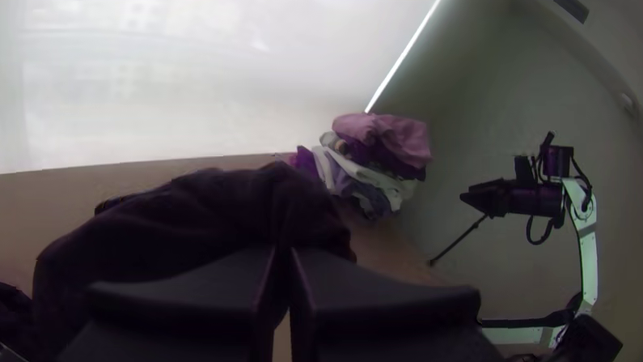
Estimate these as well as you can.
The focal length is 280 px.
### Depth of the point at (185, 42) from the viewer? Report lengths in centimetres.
52.3 centimetres

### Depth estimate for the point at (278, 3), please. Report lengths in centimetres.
59.5 centimetres

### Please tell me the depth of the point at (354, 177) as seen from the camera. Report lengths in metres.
0.675 metres

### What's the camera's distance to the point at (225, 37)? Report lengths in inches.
22.8 inches

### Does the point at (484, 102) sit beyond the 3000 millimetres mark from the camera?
No

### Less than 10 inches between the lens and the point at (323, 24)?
No

